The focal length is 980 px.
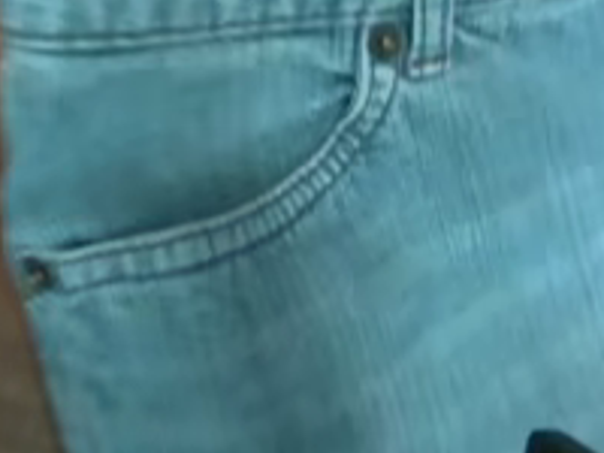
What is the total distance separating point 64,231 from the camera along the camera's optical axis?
0.739 feet

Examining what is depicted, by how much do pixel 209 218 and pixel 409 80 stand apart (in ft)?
0.22

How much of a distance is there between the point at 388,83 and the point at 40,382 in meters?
0.12

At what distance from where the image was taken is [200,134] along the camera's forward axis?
0.24m

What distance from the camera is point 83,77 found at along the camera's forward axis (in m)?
0.22

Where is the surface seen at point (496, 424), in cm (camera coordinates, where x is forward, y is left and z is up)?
(30.7, -5.6, -5.7)

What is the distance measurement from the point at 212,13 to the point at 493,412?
0.15 meters

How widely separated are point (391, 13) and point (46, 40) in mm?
92

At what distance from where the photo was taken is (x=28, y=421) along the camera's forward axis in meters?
0.25

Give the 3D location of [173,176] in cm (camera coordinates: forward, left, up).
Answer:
(23.7, 3.2, 1.2)

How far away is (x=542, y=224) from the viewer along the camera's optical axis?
305 millimetres

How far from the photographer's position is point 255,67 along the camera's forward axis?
0.789ft

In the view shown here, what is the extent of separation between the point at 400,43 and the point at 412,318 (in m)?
0.08

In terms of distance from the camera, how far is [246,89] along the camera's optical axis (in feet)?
0.79

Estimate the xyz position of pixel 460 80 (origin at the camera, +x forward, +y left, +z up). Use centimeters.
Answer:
(27.7, -4.3, 4.1)

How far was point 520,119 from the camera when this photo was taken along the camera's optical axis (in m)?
0.29

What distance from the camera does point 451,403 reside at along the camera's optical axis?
0.972ft
